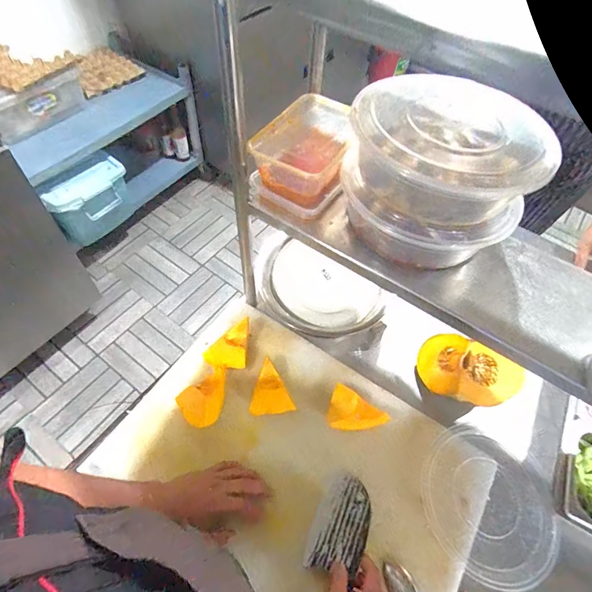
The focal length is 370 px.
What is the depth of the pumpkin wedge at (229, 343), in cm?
73.3
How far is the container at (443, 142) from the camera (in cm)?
47.5
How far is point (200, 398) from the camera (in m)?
0.65
